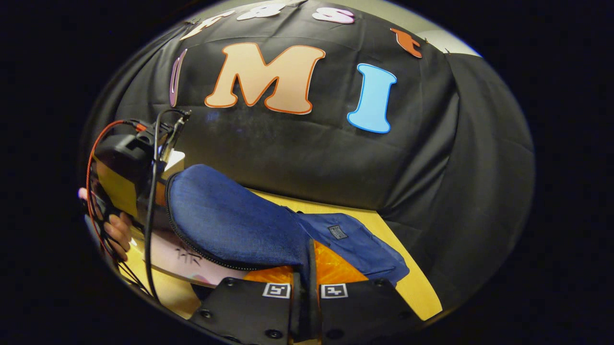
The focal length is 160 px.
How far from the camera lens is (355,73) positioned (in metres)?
0.425

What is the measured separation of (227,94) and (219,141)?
0.202 metres

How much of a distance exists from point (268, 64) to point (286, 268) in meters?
0.595

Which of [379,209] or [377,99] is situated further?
[379,209]

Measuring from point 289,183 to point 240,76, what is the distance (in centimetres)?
49.7

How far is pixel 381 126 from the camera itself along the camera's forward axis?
50.5 centimetres

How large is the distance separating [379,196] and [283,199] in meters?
0.419

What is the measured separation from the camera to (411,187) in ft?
2.066

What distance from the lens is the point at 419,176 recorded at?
1.992 feet

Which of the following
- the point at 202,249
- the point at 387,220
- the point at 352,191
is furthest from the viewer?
the point at 387,220

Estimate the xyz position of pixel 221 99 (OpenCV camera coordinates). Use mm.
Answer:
(-312, -316, 423)

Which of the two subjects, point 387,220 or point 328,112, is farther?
point 387,220

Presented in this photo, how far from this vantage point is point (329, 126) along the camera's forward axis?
0.497m

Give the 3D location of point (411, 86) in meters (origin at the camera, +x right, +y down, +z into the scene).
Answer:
(0.457, -0.452, 0.451)

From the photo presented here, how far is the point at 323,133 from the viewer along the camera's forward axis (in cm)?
50.7

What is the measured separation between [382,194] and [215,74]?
90.3 centimetres

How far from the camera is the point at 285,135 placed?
1.656 feet

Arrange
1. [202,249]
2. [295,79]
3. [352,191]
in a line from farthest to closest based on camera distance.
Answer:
[352,191], [295,79], [202,249]

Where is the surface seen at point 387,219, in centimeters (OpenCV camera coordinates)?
(41.9, 25.4, 70.4)

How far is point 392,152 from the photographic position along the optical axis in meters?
0.548

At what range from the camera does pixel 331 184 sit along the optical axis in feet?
1.936

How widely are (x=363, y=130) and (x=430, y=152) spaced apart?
0.402m

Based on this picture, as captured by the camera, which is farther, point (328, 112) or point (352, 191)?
point (352, 191)
